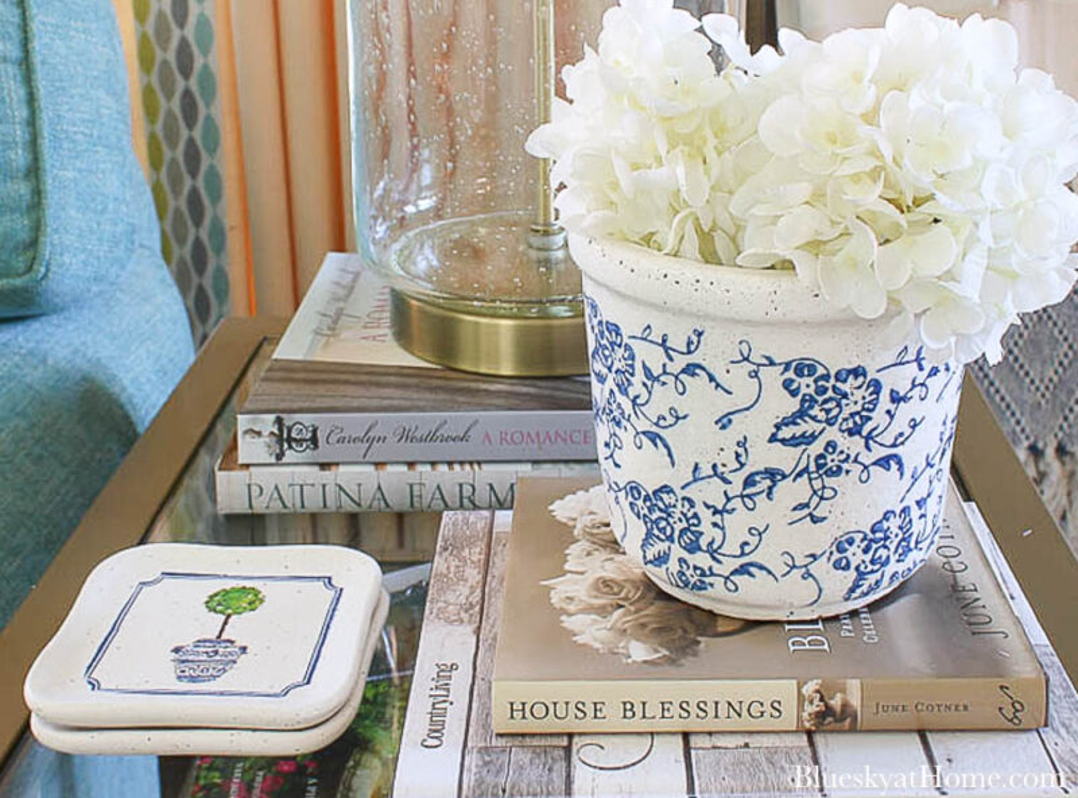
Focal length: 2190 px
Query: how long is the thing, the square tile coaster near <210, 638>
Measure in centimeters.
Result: 12.5
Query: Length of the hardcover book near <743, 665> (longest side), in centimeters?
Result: 18.4
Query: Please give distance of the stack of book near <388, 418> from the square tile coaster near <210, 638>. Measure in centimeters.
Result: 19.1
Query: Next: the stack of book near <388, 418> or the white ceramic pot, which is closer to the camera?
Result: white ceramic pot
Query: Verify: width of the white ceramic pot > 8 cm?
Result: yes
